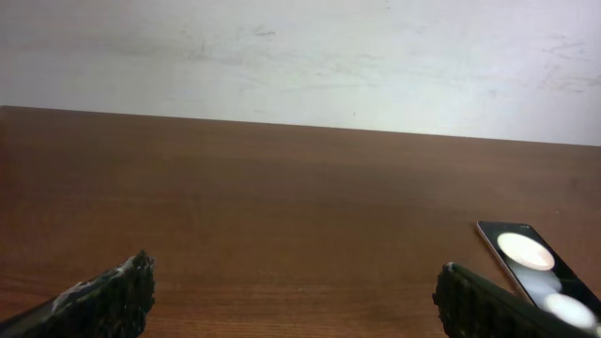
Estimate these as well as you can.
What direction, left or right, puts the gripper in line with the phone at (549, 284)?
right

How far is the phone at (549, 284) in front of your fingers, counting only the direction they point? Roughly is fine. Spell it out.
one hundred fifty-seven millimetres

Quick one: in the hand's frame, is the phone at (549, 284) up or down from the tool line, and how far? Roughly is fine. Spell it out.
one hundred seventy-one millimetres down

